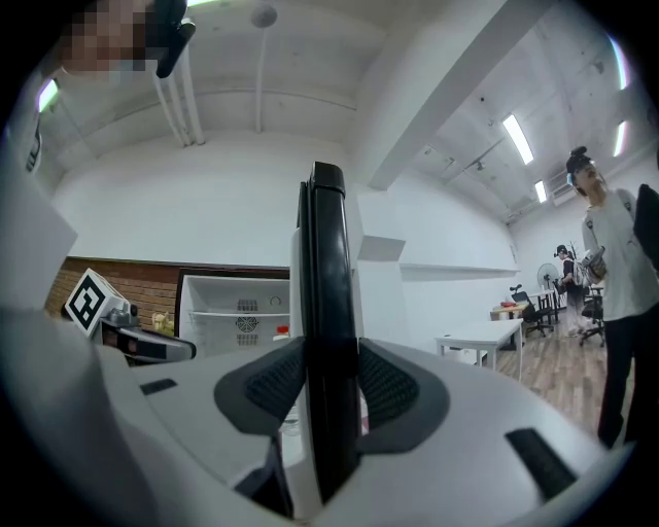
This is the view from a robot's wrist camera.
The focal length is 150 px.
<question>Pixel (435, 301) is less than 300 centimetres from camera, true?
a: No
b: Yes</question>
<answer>b: Yes</answer>
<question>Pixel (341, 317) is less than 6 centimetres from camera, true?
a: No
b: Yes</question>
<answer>a: No</answer>
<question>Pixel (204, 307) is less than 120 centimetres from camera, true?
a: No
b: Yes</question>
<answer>b: Yes</answer>
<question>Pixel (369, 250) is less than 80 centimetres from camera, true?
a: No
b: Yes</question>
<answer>a: No</answer>
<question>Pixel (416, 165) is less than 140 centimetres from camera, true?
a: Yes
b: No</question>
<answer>b: No</answer>
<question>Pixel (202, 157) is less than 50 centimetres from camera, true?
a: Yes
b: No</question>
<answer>b: No</answer>
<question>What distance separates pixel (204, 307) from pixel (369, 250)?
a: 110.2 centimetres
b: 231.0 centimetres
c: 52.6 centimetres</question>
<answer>a: 110.2 centimetres</answer>
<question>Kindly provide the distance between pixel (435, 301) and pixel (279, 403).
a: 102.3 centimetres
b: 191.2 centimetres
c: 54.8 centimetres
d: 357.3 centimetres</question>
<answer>b: 191.2 centimetres</answer>
